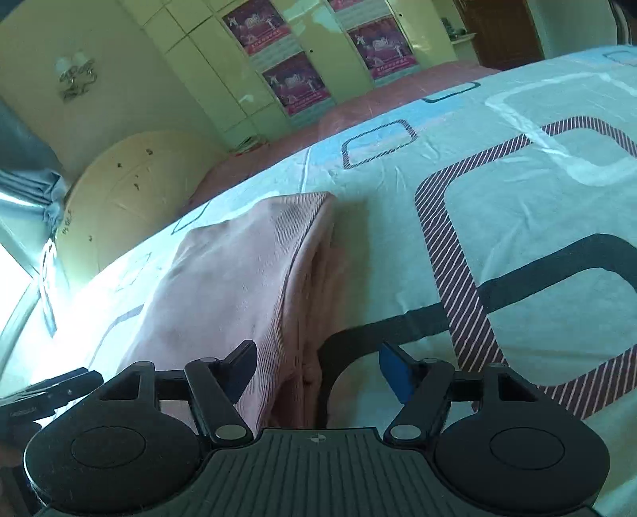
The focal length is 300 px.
The depth of the spot at pixel (85, 276) is 1.00 m.
The z-distance from the camera to the spot at pixel (465, 444) is 0.05 m.
Straight-line distance, the spot at pixel (383, 74) to the spot at pixel (290, 380): 2.41 m.
Of the spot at pixel (290, 380) and the spot at pixel (374, 267), the more distant from the viewpoint is the spot at pixel (374, 267).
Along the camera's viewing axis, the spot at pixel (153, 66) is 1.64 m out.
